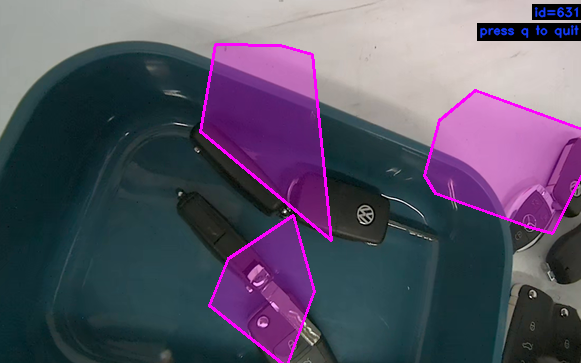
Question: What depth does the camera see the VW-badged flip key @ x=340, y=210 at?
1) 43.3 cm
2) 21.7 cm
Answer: 2

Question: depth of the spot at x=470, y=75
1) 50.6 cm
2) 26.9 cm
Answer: 2

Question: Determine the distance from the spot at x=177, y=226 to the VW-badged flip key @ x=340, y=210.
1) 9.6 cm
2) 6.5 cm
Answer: 1

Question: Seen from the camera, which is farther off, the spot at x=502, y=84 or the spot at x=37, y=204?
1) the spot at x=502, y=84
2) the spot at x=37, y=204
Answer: 1

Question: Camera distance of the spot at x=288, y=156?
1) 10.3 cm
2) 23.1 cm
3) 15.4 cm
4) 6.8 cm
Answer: 2

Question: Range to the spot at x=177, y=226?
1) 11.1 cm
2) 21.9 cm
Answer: 2

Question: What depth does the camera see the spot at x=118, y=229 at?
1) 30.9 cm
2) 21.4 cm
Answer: 2

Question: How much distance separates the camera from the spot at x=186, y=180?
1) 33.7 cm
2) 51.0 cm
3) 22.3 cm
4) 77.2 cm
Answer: 3

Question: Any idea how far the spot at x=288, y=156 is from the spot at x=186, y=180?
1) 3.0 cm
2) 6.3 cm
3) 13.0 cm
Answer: 2

